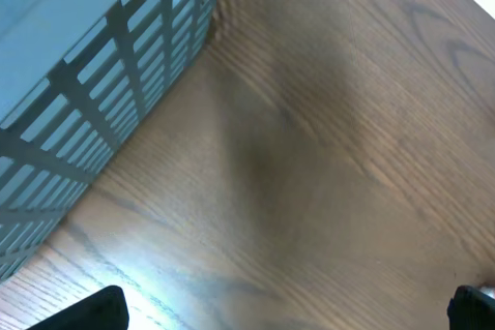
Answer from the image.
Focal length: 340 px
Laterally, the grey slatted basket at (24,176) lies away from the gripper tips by 14.5 cm left.
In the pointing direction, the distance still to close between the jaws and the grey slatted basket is 9.8 cm.
